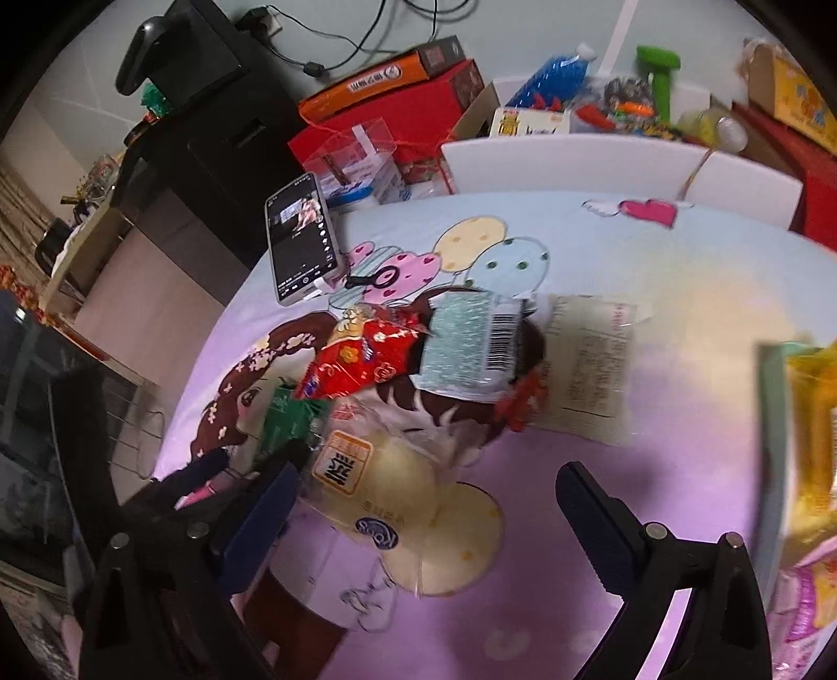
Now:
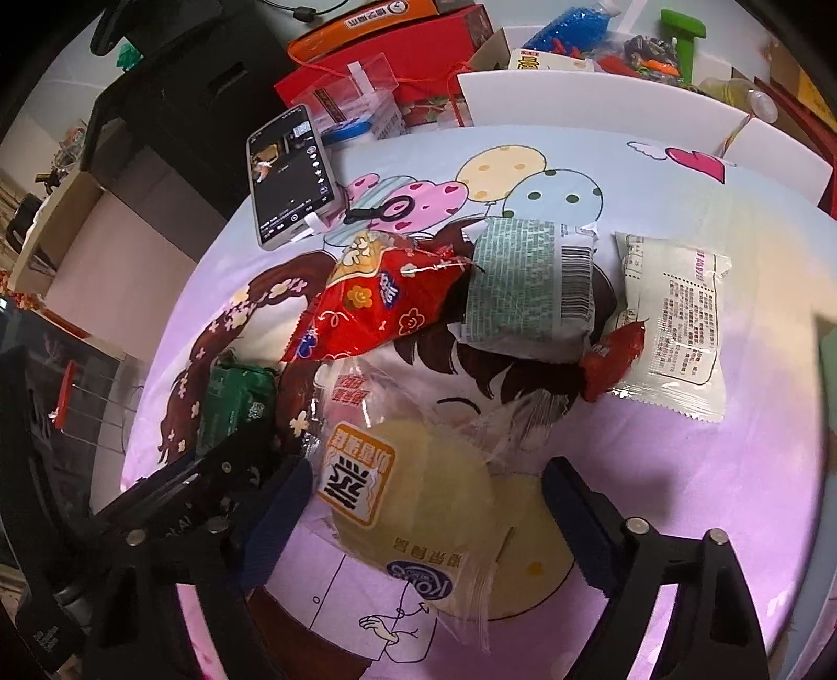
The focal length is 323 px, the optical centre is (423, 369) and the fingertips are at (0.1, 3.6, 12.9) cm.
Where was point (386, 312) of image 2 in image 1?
[366, 366]
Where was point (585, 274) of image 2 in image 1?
[507, 336]
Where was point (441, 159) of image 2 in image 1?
[423, 231]
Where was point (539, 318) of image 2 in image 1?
[470, 370]
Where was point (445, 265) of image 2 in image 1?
[404, 334]
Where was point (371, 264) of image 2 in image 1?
[357, 330]
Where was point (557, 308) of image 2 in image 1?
[484, 363]
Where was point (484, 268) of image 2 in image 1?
[436, 333]
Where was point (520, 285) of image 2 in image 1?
[459, 346]
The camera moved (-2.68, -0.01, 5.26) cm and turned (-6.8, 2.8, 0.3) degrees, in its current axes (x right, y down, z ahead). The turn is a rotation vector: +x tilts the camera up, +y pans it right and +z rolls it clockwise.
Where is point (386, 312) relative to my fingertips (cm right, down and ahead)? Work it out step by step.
In image 1: (366, 366)
Lens distortion: small
Without the rotation = (366, 366) rotated by (6.8, -2.8, -0.3) degrees = (349, 328)
Disparity in x = 349 − 386 = -37 px
Pixels from centre = 349 − 423 = -74 px
Depth = (focal length × move right − pixels from centre × move ahead) / disparity = (323 × (-2.68) − (-74) × 5.26) / (-37) = (-865.64 − (-389.24)) / (-37) = -476.4 / (-37) = 12.9 cm
Right of the camera = (x − centre x) × depth / focal length = (386 − 423) × 12.9 / 323 = -1.5 cm
Down from the camera = (y − centre y) × depth / focal length = (312 − 369) × 12.9 / 323 = -2.3 cm
Offset = (right, down, depth) − fingertips = (-1.5, -2.3, 12.9) − (0.1, 3.6, 12.9) = (-1.6, -5.9, 0.0) cm
Between the fingers? no
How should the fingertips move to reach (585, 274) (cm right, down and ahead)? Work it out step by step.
In image 1: (507, 336)
Lens distortion: too large to triangulate
Depth ≈ 11.0 cm
Right of the camera ≈ 6.3 cm
Down from the camera ≈ -3.7 cm
Offset = (right, down, depth) − fingertips = (6.3, -3.7, 11.0) − (0.1, 3.6, 12.9) = (6.2, -7.3, -1.9) cm
Between the fingers? no
